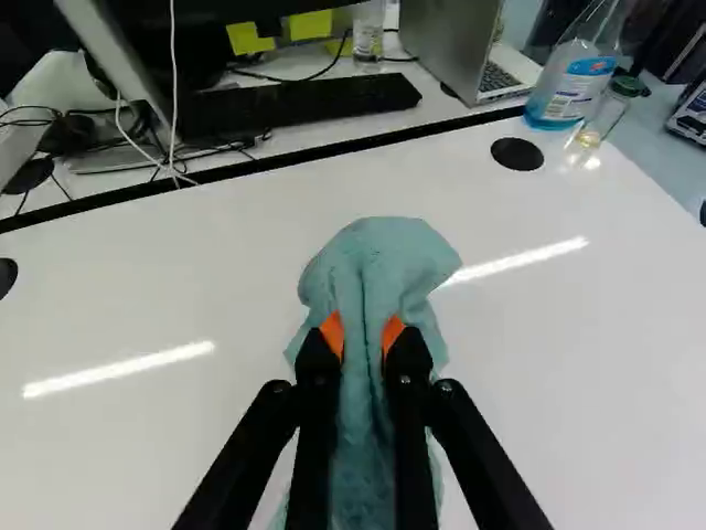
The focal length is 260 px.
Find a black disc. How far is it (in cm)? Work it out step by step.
Position in the image: (515, 154)
Opposite edges: (492, 154), (543, 154)
Size in the image = 543 - 492 = 51 px
Physical size: about 9.1 cm
Distance = focal length * physical size / size in the image = 260 * 9.1 / 51 = 46.4 cm
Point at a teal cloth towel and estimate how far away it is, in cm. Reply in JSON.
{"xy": [378, 271], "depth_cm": 14.2}
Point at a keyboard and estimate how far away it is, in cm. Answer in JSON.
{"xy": [236, 110], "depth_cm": 47.4}
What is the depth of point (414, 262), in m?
0.150
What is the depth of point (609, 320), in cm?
31.4
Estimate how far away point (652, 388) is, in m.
0.276
